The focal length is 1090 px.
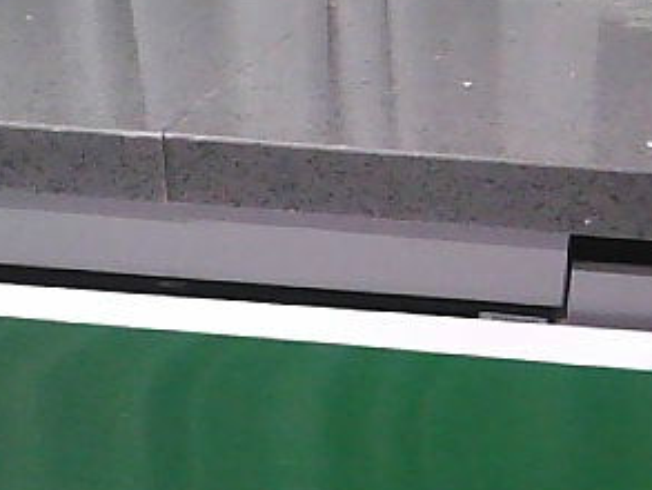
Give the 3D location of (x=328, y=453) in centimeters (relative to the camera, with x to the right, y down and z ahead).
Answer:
(0.1, 6.9, 36.2)

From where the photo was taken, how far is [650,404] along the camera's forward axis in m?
0.386

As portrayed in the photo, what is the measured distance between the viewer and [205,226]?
0.630 metres

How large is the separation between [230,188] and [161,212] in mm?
47

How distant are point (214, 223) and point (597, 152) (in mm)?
216

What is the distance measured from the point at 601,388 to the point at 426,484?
0.091 meters

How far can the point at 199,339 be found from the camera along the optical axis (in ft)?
1.443

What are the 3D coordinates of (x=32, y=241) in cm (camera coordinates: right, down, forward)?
(-16.6, -0.1, 65.8)

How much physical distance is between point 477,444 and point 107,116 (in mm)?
353

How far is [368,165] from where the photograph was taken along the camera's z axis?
0.589m

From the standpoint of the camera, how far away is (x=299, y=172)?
599 millimetres

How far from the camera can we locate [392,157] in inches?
23.03

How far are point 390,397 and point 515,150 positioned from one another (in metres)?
0.238

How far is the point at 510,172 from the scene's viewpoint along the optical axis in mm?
574

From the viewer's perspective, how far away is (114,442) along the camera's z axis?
0.370 meters

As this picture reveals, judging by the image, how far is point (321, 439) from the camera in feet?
1.211

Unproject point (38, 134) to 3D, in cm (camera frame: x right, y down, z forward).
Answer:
(-15.2, -5.8, 61.9)
